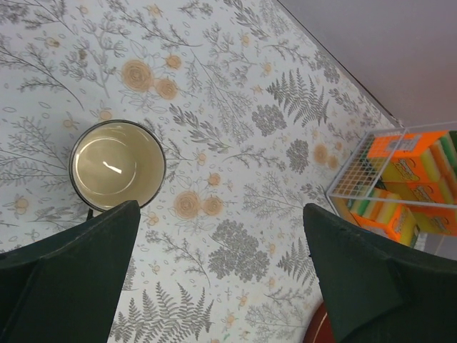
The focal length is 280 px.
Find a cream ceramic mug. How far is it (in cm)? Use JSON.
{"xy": [118, 164], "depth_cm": 34.0}
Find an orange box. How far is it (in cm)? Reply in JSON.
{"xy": [411, 163], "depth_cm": 50.1}
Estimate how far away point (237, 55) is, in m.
0.432
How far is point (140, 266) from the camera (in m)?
0.361
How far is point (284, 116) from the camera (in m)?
0.485
